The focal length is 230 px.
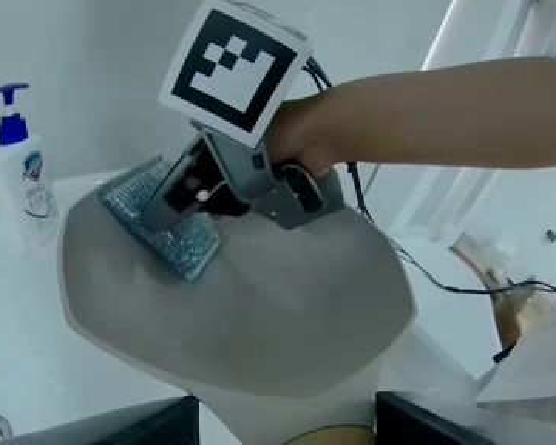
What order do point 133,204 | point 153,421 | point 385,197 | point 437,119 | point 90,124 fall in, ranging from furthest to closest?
1. point 385,197
2. point 90,124
3. point 133,204
4. point 437,119
5. point 153,421

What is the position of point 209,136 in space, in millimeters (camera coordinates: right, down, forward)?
(-40, -52, 138)

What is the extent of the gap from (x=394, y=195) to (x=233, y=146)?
1016 mm

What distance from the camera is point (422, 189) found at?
1.048 m

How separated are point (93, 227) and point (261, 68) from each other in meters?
0.171

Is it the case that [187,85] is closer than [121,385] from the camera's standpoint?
Yes

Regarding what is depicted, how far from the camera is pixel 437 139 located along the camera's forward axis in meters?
0.125

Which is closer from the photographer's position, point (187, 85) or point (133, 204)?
point (187, 85)

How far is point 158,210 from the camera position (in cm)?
19.1

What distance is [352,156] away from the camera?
16.4 cm

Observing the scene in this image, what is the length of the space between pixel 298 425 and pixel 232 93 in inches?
6.71

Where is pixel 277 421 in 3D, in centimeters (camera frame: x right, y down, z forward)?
(-0.1, 8.2, 7.5)

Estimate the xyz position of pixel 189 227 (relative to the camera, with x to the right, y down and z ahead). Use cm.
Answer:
(-9.2, 0.3, 23.8)

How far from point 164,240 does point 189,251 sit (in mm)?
28

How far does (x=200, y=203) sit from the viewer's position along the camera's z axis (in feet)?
0.599

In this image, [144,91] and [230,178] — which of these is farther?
[144,91]

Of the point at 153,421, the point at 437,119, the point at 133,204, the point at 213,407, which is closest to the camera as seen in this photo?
the point at 153,421

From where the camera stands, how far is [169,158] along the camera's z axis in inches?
18.40

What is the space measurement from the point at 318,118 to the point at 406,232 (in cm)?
132.7

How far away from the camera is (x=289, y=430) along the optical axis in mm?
79

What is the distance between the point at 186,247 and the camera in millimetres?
235

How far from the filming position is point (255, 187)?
15.7 cm

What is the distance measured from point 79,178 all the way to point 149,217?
178 mm
